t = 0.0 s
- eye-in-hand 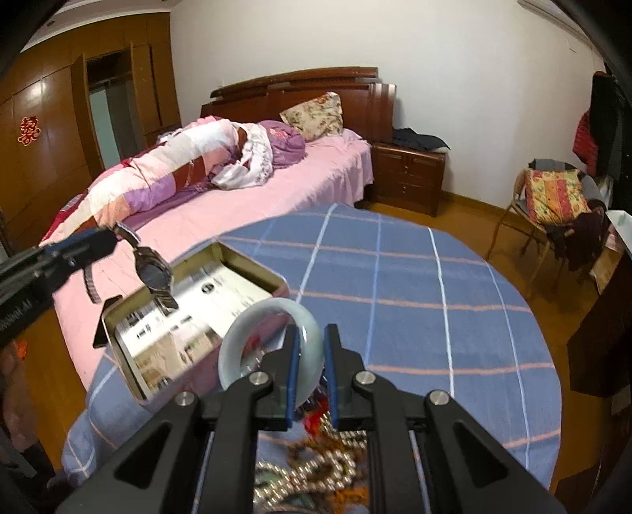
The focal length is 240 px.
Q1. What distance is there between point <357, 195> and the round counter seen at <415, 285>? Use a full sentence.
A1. The straight-line distance between point <357, 195> and the round counter seen at <415, 285> is 118.8 centimeters.

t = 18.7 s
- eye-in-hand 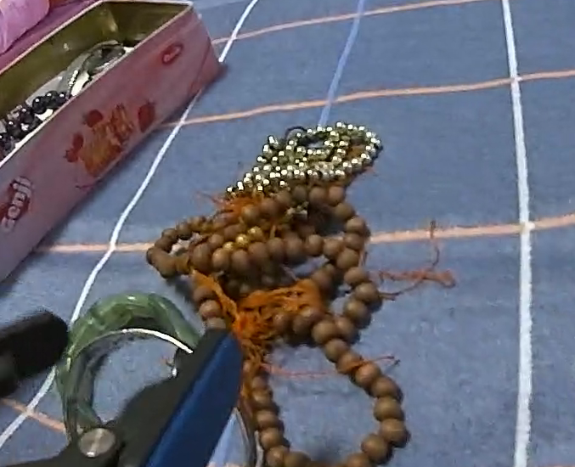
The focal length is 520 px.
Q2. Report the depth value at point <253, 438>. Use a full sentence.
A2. The estimated depth of point <253, 438> from the camera is 15.0 centimeters.

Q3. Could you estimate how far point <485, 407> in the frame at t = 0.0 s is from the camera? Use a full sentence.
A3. Seen from the camera, point <485, 407> in the frame at t = 0.0 s lies at a depth of 15.8 centimeters.

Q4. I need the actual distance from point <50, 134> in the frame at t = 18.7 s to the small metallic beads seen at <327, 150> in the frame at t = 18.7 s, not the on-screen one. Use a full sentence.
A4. distance from point <50, 134> in the frame at t = 18.7 s to the small metallic beads seen at <327, 150> in the frame at t = 18.7 s is roughly 14.7 centimeters

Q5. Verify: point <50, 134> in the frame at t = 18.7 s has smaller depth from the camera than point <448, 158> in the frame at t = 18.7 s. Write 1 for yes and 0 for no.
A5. 0

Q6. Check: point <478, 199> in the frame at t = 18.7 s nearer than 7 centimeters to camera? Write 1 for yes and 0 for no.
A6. 0

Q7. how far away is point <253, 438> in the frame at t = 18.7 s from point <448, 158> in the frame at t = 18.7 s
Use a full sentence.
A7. In the real scene, point <448, 158> in the frame at t = 18.7 s and point <253, 438> in the frame at t = 18.7 s are separated by 12.9 centimeters, point to point.

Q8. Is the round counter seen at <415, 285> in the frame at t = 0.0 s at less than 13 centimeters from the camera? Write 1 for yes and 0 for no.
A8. 0

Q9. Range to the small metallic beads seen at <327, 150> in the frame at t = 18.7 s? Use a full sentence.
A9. The image puts the small metallic beads seen at <327, 150> in the frame at t = 18.7 s at a depth of 21.9 centimeters.

